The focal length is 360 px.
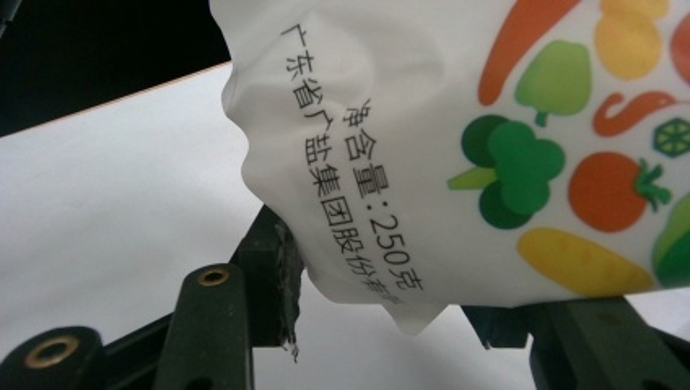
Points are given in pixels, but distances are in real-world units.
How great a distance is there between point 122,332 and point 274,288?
125 mm

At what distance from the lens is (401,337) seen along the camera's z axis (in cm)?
15.6

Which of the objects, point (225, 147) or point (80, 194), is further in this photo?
point (225, 147)

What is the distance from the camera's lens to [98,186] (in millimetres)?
233

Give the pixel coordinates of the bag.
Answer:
(456, 147)

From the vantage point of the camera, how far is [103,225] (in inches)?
8.13

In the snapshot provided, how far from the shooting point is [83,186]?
233 millimetres

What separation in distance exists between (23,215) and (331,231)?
238mm

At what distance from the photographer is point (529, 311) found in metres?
0.071

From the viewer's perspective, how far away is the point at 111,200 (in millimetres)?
222

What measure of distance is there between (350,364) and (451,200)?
0.364 ft

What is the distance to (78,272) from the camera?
0.181 m

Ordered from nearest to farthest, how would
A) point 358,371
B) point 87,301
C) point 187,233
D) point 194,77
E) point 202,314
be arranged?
point 202,314
point 358,371
point 87,301
point 187,233
point 194,77

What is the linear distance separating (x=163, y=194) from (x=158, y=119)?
4.28 inches

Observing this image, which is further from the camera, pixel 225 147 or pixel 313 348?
pixel 225 147

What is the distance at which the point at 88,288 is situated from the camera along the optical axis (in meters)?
0.173

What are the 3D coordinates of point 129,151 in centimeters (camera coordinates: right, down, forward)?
(-16.1, -3.2, 26.4)

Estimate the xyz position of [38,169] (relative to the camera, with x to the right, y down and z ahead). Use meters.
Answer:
(-0.215, -0.017, 0.247)
